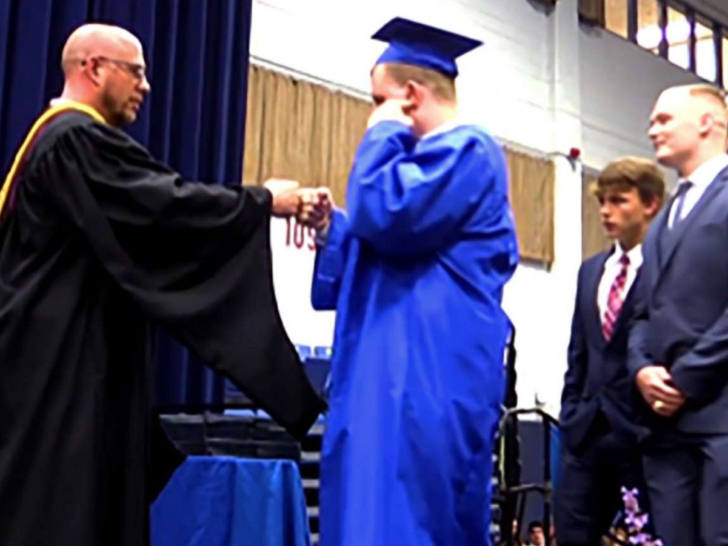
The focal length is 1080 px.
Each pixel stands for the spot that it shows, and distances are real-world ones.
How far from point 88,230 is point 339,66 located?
7.60 m

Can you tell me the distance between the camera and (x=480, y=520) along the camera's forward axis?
2278 mm

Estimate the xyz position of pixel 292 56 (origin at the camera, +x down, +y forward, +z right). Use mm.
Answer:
(-1865, 9323, -616)

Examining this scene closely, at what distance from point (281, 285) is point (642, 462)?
6.38 m

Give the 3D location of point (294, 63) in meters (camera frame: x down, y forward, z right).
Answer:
(-1.81, 9.34, -0.60)

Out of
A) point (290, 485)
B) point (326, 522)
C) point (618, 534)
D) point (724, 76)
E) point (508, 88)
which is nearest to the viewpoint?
point (326, 522)

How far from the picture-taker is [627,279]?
3.02m

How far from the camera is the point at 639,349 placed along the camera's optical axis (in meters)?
2.63

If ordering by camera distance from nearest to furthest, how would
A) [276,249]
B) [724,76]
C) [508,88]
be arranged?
[276,249], [508,88], [724,76]

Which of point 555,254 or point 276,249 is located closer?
point 276,249

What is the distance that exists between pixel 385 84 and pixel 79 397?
38.7 inches

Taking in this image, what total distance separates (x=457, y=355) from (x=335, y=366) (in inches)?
11.0

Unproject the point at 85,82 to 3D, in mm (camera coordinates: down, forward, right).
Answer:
(-473, 2702, -693)

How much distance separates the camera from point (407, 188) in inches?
87.0

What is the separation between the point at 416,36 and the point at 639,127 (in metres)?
11.5

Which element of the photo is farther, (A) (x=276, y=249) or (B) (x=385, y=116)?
(A) (x=276, y=249)

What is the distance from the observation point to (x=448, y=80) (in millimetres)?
2449

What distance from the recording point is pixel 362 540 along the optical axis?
84.9 inches

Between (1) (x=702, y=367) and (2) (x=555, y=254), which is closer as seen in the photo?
(1) (x=702, y=367)

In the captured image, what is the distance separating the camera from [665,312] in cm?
254

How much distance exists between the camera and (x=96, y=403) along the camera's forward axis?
2448mm

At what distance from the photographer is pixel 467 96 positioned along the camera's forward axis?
1085 cm

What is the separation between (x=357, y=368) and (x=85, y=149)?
0.81m
